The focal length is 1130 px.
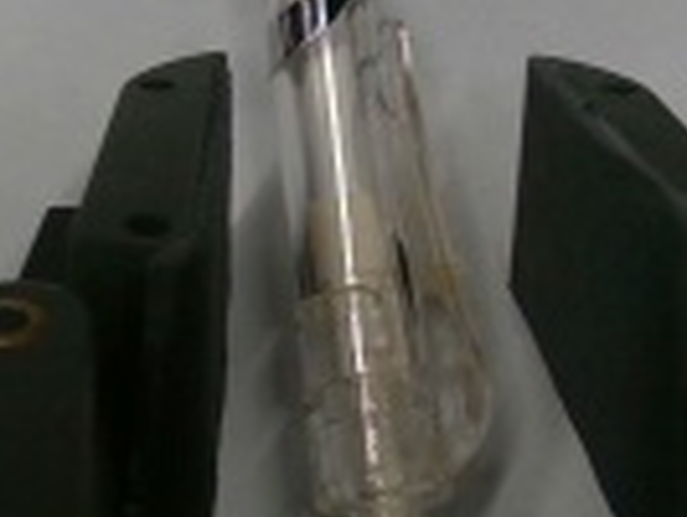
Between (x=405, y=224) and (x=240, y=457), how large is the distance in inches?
0.96

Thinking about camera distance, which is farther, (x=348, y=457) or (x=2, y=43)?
(x=2, y=43)

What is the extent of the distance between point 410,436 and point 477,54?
5.1 centimetres

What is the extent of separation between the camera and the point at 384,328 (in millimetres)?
94

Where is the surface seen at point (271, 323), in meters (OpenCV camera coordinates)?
(-0.006, 0.005, 0.099)

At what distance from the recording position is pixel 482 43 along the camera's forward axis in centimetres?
12.6

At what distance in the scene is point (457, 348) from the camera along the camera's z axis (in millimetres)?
97

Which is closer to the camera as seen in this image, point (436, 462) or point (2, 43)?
point (436, 462)

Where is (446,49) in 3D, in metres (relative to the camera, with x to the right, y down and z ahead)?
(0.012, -0.024, 0.125)

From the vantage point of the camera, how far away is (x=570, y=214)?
8.9 cm

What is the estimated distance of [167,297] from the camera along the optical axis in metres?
0.074

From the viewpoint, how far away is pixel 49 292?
7.3 cm

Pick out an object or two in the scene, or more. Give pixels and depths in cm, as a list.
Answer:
- pen (328, 80): 10.0 cm

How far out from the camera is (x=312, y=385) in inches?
3.68

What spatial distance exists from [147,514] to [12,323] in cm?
1.7

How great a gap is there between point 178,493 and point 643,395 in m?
0.033

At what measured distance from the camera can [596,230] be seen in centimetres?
8.5
